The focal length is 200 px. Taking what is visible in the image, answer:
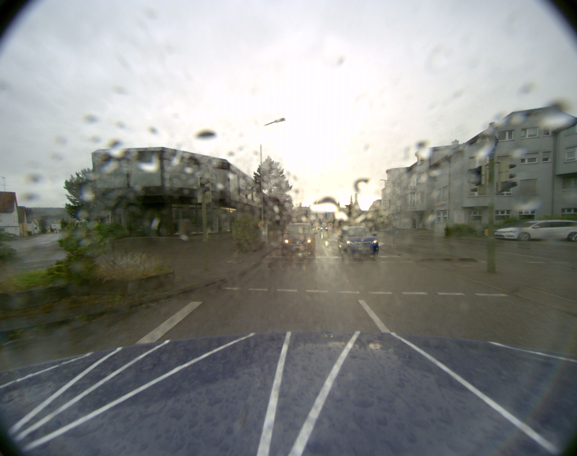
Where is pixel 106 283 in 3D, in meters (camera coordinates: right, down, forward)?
(-3.87, 1.13, 4.30)

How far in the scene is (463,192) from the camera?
23875 millimetres

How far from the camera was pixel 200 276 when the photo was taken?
659 cm

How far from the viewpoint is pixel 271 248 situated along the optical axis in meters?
13.6

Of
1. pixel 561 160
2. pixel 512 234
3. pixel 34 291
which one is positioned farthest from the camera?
pixel 561 160

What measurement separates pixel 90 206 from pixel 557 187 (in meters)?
50.4

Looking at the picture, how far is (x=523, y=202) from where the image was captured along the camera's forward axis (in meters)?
22.3

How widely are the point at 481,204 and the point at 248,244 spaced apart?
26098 mm

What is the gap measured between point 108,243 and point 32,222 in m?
120

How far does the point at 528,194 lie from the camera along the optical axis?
22.1 meters

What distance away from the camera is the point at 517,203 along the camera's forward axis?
2239 cm

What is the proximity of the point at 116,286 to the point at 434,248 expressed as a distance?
15.2 meters

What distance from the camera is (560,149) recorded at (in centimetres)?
2069

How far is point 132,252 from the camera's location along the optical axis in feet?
36.0

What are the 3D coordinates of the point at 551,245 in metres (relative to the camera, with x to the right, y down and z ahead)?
(16.46, 0.94, 12.74)

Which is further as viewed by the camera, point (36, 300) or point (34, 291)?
point (34, 291)

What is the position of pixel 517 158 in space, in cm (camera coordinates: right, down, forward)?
(2494, -785, 2220)

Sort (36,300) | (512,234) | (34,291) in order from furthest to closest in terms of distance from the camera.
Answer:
1. (512,234)
2. (34,291)
3. (36,300)

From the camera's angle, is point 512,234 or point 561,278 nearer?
point 561,278

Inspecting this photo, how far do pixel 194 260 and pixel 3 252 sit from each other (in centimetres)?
749

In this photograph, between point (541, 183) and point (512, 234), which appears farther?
point (541, 183)

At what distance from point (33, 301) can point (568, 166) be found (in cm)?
3750

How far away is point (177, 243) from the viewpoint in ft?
49.3
